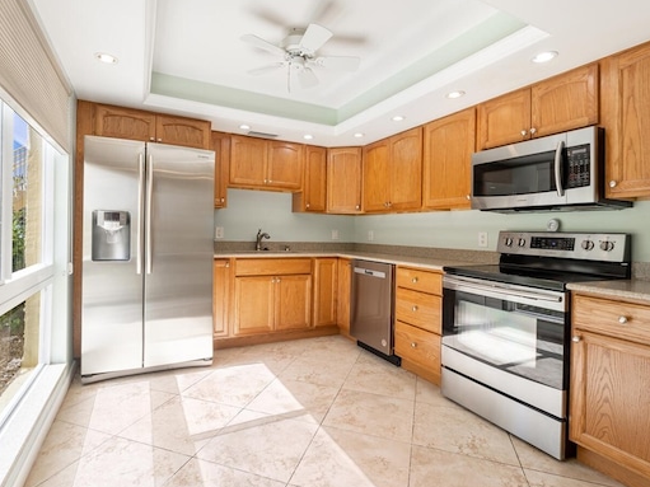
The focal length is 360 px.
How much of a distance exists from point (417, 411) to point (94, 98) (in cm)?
322

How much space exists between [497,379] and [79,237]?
3047 mm

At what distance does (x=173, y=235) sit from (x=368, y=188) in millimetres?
2074

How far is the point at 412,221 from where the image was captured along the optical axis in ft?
12.3

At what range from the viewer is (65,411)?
6.94 feet

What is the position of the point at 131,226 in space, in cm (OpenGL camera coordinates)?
(-148, 13, -262)

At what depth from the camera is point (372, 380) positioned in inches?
110

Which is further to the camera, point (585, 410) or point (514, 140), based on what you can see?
point (514, 140)

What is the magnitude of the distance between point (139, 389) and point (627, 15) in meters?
3.44

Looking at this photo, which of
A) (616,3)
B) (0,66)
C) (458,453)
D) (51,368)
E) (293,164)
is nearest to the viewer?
(0,66)

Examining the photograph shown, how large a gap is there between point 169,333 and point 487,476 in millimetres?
2280

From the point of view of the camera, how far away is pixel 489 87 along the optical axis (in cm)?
238

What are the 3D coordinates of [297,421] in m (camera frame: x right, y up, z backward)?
(-0.17, -1.06, -2.14)

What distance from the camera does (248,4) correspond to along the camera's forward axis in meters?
1.97

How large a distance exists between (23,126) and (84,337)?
1488mm

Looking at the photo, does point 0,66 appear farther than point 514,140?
No

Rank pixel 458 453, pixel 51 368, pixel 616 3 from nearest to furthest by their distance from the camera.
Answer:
pixel 616 3 < pixel 458 453 < pixel 51 368

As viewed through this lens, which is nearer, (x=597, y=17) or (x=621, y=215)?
(x=597, y=17)

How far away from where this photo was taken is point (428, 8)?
2054 millimetres

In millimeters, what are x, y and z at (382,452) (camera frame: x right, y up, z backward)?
(290, -1077, -1881)

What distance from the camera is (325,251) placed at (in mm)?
4345

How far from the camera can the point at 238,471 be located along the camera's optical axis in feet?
5.50

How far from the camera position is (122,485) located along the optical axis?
1.54 metres
